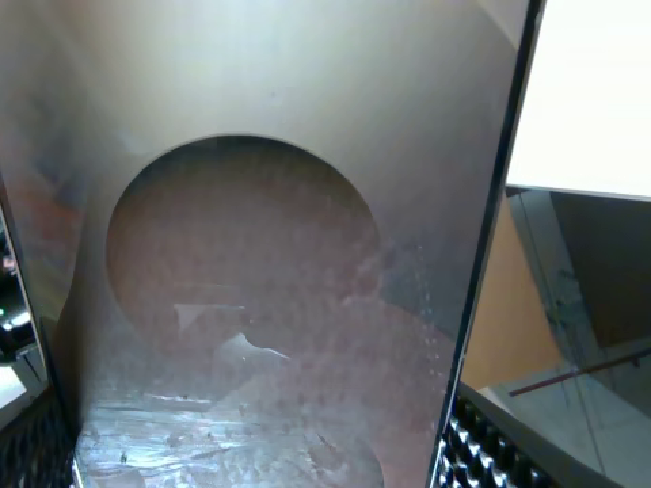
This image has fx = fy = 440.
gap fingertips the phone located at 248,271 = 4 cm
